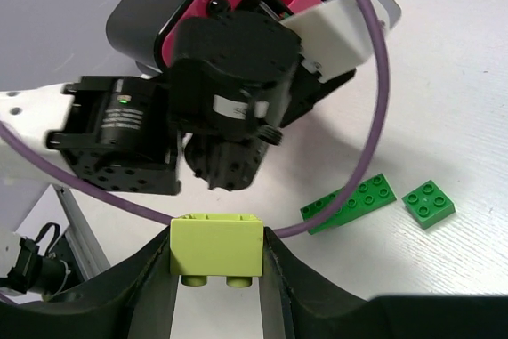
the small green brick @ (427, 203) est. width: 3.2 cm
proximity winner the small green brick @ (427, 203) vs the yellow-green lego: the yellow-green lego
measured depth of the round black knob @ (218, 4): 40.7 cm
